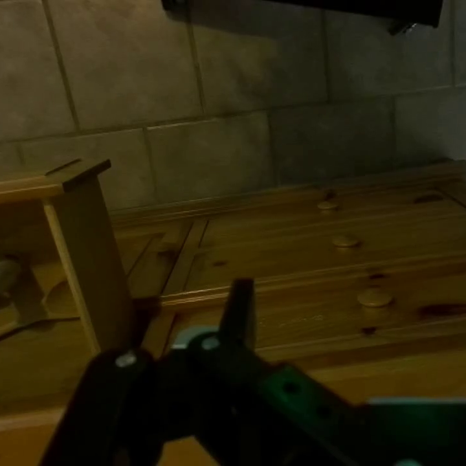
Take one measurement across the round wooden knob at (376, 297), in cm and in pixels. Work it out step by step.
Real span ~ 4.5 cm
Opposite edges: (357, 297), (393, 297)
Span in the image = 393 - 357 = 36 px
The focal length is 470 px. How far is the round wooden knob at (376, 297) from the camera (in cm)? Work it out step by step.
Distance = focal length * real span / span in the image = 470 * 4.5 / 36 = 58.8 cm
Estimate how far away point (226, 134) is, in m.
1.18
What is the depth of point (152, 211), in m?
1.16
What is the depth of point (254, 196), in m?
1.16
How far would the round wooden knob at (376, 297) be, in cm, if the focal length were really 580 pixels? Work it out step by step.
Distance = focal length * real span / span in the image = 580 * 4.5 / 36 = 72.5 cm
